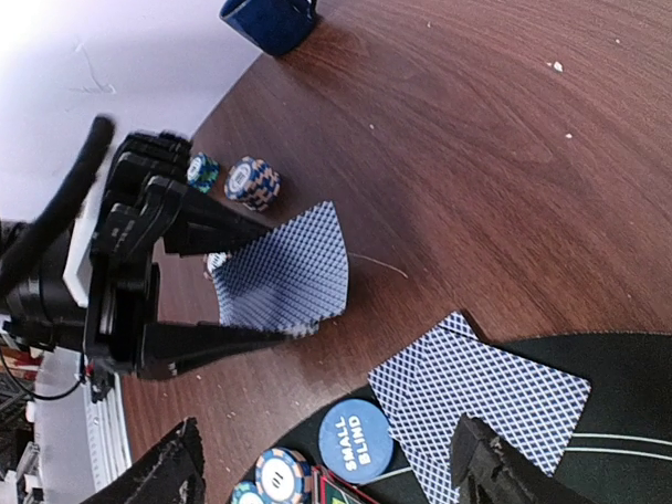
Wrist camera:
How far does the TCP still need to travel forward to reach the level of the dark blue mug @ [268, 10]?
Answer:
36.0 cm.
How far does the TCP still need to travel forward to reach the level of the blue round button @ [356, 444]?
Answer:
6.2 cm.
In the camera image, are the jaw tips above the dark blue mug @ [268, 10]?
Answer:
No.
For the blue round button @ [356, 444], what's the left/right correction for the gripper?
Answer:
Right by 1.6 cm.
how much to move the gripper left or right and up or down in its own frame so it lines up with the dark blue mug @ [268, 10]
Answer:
Left by 6.4 cm, then up by 17.7 cm.
